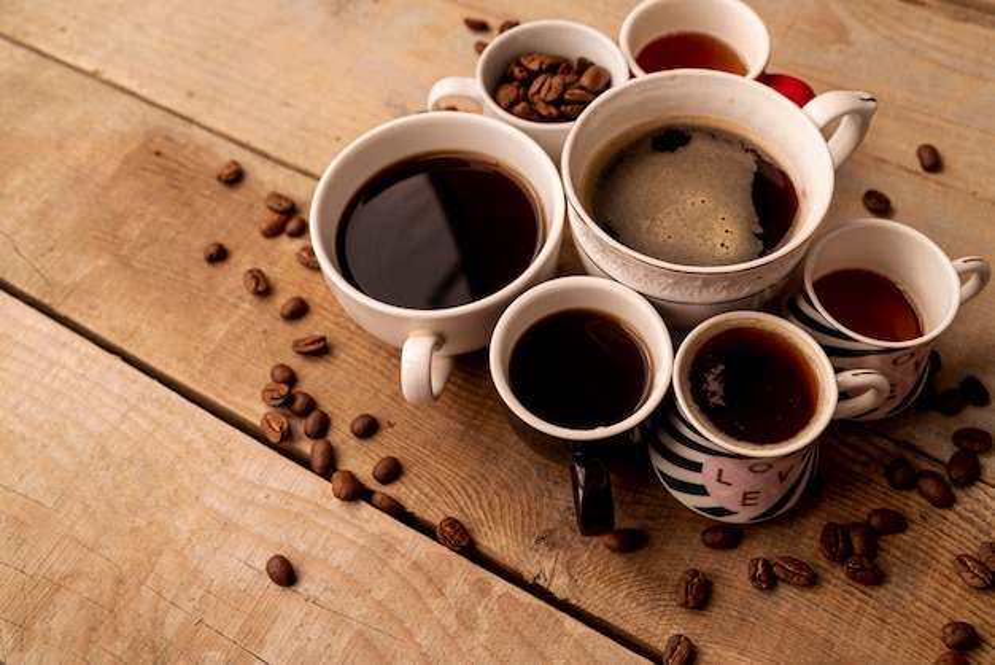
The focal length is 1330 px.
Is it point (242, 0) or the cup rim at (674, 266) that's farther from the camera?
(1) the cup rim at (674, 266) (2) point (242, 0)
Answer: (2) point (242, 0)
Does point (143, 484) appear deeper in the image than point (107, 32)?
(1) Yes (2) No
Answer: (2) No
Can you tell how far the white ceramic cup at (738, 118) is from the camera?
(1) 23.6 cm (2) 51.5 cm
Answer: (2) 51.5 cm
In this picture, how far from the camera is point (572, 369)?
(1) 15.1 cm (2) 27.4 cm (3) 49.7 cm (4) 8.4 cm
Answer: (3) 49.7 cm
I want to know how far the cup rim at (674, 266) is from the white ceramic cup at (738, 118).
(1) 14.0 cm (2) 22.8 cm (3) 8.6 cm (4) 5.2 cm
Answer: (3) 8.6 cm
